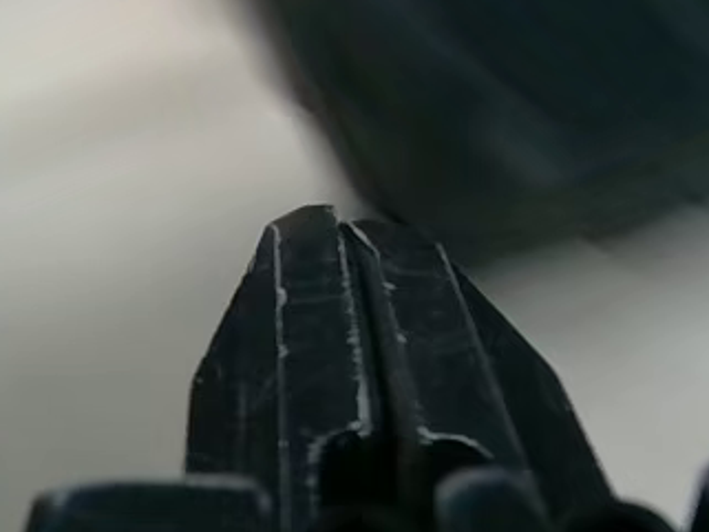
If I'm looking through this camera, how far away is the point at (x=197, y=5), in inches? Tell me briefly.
I'd estimate 8.2 inches.
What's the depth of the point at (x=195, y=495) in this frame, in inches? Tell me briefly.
Depth: 2.4 inches.
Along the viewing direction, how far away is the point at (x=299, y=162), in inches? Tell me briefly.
Estimated at 7.6 inches.
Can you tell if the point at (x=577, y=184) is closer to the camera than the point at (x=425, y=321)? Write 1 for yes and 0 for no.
0
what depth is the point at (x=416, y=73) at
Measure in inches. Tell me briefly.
It's 6.3 inches away.
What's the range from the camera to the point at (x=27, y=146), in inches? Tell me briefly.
The depth is 7.5 inches.
